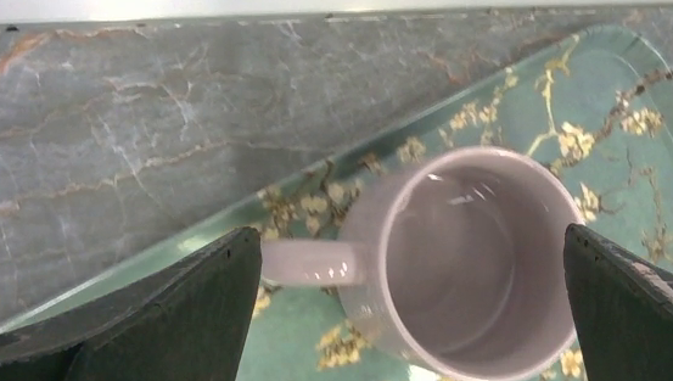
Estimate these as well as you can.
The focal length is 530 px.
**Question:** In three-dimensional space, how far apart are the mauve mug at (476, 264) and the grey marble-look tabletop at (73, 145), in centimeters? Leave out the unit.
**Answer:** 21.1

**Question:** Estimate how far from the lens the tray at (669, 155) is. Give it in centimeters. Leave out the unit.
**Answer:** 31.0

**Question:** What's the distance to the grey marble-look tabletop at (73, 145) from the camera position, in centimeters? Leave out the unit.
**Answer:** 27.0

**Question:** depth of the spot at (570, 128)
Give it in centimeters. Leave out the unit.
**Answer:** 30.2

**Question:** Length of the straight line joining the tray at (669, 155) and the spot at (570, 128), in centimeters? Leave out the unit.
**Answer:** 7.5

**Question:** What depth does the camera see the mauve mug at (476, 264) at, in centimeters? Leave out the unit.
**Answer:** 28.3

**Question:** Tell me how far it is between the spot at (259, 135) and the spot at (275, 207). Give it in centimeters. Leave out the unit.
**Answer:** 4.0

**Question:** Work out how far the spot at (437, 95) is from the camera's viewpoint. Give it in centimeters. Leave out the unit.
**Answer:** 29.8

